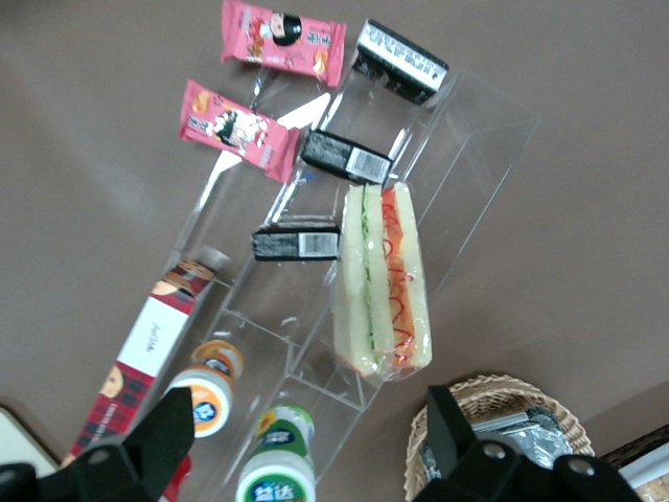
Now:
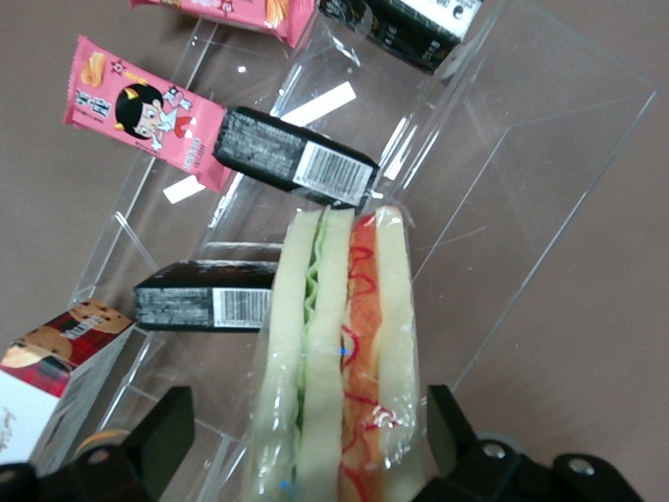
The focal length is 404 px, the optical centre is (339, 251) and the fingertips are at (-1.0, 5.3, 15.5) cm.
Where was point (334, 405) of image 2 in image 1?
[383, 273]
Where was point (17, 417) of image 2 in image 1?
[161, 328]
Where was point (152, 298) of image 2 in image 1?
[263, 240]
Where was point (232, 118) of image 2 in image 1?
[312, 135]
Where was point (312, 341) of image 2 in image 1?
[369, 246]
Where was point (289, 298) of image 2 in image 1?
[355, 227]
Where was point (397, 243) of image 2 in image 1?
[407, 201]
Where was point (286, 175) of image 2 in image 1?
[342, 166]
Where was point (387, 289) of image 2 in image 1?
[403, 222]
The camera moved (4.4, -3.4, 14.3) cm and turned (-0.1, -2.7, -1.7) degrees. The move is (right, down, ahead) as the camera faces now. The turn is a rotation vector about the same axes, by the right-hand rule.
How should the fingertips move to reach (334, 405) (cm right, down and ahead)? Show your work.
In image 1: (383, 273)
Lens distortion: small
Corrected for the turn = (383, 273) rotated by (0.1, 2.7, 1.7) degrees = (402, 274)
Shift in y = 274 - 405 = -131 px
Pixels from centre = 274 - 251 = 23 px
Depth = (focal length * move down - pixels from centre * move ahead) / shift = (404 * (-3.4) - 23 * 14.3) / (-131) = (-1373.6 - 328.9) / (-131) = -1702.5 / (-131) = 13.0 cm
Right of the camera = (x - centre x) * depth / focal length = (334 - 339) * 13.0 / 404 = -0.2 cm
Down from the camera = (y - centre y) * depth / focal length = (405 - 251) * 13.0 / 404 = 5.0 cm
Offset = (right, down, depth) - fingertips = (-0.2, 5.0, 13.0) - (-1.0, 5.3, 15.5) = (0.8, -0.3, -2.5) cm
Is that point where the fingertips would close? yes
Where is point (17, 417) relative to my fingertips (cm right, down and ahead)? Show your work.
In image 1: (161, 328)
Lens distortion: small
Corrected for the turn = (161, 328) rotated by (0.1, 2.7, 1.7) degrees = (181, 321)
Shift in x = 181 - 17 = 164 px
Pixels from centre = 181 - 339 = -158 px
Depth = (focal length * move right - pixels from centre * move ahead) / shift = (404 * 4.4 - (-158) * 14.3) / 164 = (1777.6 - (-2259.4)) / 164 = 4037 / 164 = 24.6 cm
Right of the camera ≈ -19.8 cm
Down from the camera ≈ 10.2 cm
Offset = (right, down, depth) - fingertips = (-19.8, 10.2, 24.6) - (-1.0, 5.3, 15.5) = (-18.8, 4.9, 9.1) cm
Is that point where the fingertips would close? no
